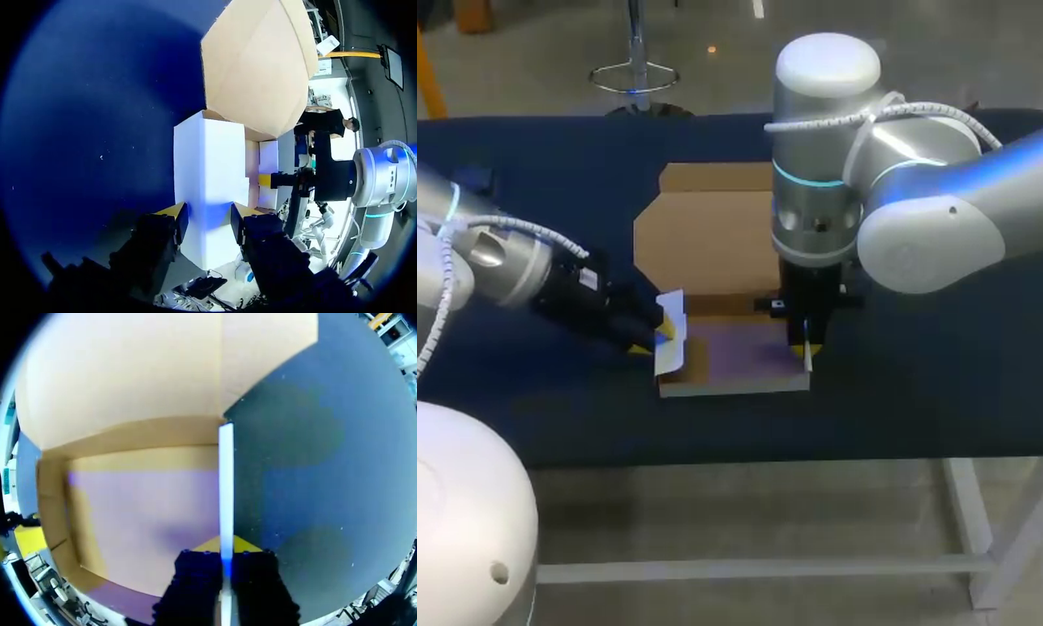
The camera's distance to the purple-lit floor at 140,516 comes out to 0.107 m.
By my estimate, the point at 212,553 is 0.071 m from the camera.
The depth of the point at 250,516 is 0.101 m.
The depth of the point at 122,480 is 0.110 m.
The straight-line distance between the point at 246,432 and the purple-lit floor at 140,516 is 0.100 m.
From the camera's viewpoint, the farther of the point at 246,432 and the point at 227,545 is the point at 246,432.
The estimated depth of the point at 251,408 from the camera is 0.103 m.
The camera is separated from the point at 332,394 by 0.096 m.
